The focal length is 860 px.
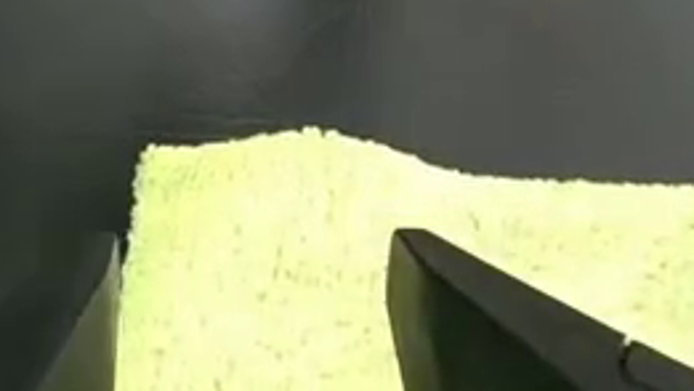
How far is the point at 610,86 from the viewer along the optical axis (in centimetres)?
24.7

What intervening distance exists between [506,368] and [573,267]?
12.0 centimetres

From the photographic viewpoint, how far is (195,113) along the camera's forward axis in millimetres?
210

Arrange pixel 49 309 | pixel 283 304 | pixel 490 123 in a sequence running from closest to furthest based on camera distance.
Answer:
1. pixel 49 309
2. pixel 283 304
3. pixel 490 123

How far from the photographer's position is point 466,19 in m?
0.253

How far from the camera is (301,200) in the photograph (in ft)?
0.626

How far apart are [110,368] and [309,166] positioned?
0.105 m

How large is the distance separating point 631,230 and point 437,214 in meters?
0.043

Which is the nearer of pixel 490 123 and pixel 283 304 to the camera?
pixel 283 304

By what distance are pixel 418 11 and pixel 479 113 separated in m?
0.039

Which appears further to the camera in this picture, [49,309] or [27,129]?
[27,129]

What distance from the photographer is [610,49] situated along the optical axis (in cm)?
25.6

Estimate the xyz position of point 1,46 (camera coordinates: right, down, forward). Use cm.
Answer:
(-8.9, -3.8, 21.0)

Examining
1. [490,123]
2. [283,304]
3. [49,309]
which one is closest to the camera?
[49,309]

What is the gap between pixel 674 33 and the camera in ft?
0.872

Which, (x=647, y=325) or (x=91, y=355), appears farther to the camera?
(x=647, y=325)

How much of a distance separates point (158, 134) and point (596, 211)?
10.1 cm

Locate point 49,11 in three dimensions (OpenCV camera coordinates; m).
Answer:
(-0.080, -0.049, 0.221)

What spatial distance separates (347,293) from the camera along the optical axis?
0.180 metres

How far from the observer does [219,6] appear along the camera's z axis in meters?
0.236

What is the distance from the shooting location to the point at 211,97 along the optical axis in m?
0.215

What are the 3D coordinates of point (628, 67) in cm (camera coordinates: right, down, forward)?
(7.5, -3.6, 25.3)

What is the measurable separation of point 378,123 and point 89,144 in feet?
0.237
